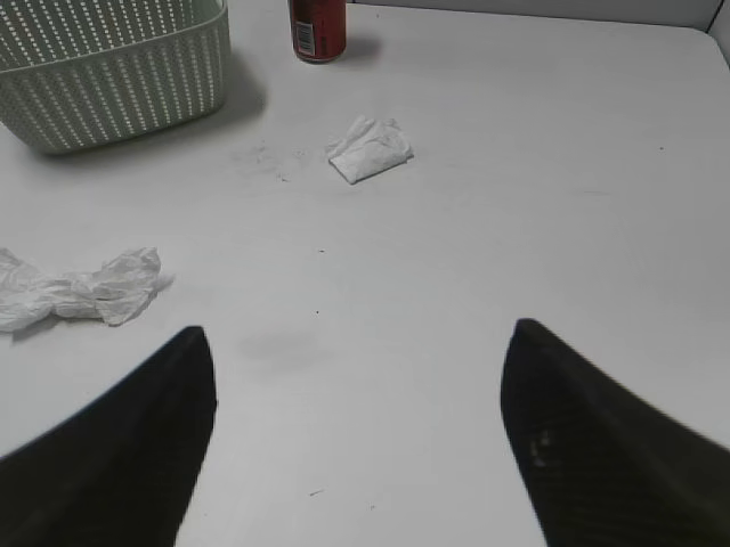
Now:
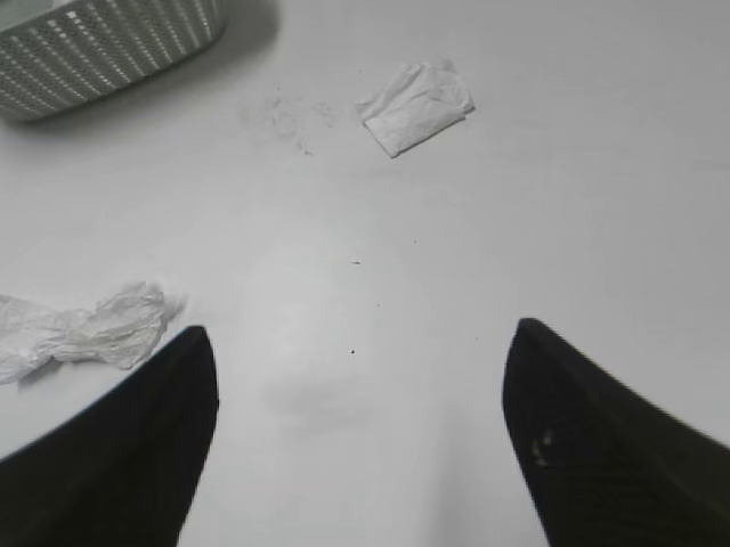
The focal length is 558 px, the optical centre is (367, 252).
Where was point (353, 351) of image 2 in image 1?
[318, 309]
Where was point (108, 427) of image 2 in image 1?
on the gripper
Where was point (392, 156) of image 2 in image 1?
[352, 183]
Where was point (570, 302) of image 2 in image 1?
[492, 274]
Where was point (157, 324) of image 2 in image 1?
[150, 289]
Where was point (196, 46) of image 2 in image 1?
[203, 113]
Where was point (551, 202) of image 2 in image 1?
[473, 211]
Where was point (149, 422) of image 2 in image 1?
on the gripper
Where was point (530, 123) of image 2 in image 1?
[454, 165]
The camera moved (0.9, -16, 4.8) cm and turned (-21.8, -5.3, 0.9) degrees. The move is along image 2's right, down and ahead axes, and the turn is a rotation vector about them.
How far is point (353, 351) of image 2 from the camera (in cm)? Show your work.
In image 1: (318, 309)
Lens distortion: small
Corrected for the turn = (318, 309) rotated by (21.8, 5.3, -0.9) degrees = (369, 93)
Disparity in y = 93 - 351 = -258 px
Pixels from centre = 93 - 252 = -159 px
Depth = (focal length * move down - pixels from centre * move ahead) / disparity = (558 * (-16) - (-159) * 4.8) / (-258) = (-8928 - (-763.2)) / (-258) = -8164.8 / (-258) = 31.6 cm
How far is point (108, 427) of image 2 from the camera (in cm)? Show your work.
In image 1: it moves with the camera, so can't triangulate
Estimated depth ≈ 8.0 cm
